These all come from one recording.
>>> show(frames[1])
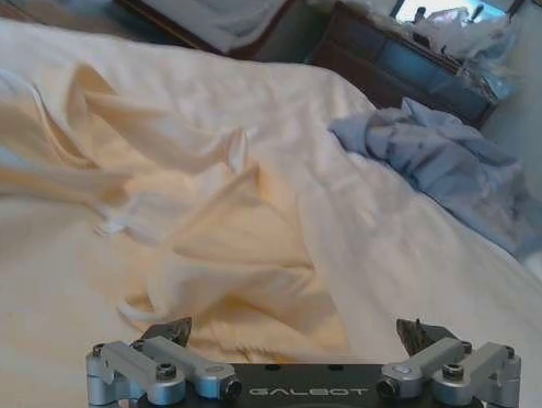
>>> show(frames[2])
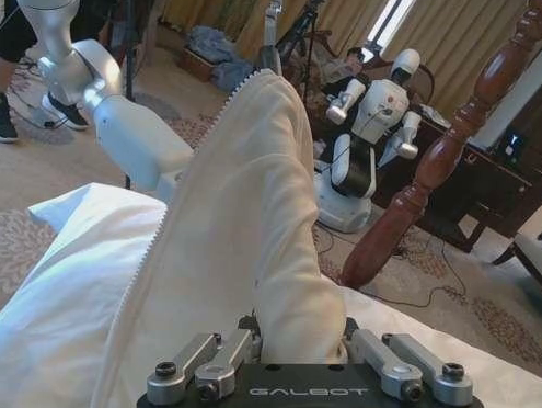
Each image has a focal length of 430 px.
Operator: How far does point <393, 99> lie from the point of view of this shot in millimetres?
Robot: 2686 mm
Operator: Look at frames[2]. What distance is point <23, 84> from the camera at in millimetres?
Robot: 2386 mm
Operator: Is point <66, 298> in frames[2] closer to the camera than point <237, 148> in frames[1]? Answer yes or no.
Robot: no
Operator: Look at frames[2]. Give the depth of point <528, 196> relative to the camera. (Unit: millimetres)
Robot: 4741 mm
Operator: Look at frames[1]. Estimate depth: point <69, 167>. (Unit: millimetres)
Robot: 320 mm
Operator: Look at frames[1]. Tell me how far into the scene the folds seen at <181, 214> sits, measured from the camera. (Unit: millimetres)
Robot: 324 mm
